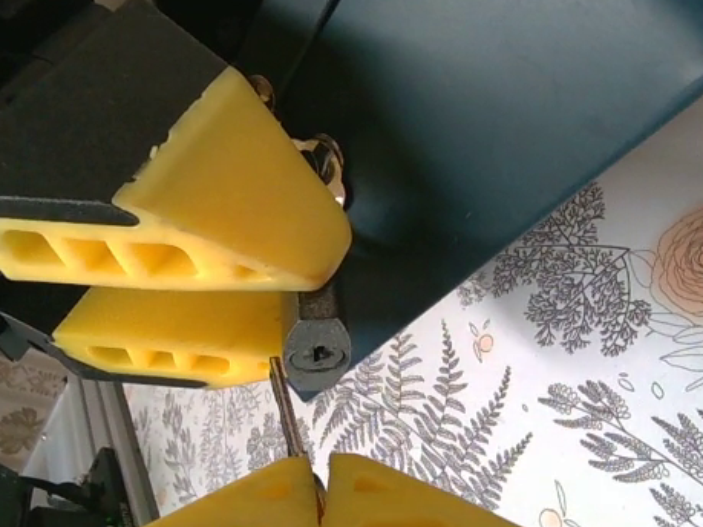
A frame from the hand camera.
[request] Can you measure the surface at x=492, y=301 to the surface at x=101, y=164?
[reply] 201 mm
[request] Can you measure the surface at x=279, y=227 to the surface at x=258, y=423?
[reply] 286 mm
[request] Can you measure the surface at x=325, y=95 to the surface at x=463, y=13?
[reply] 35 mm
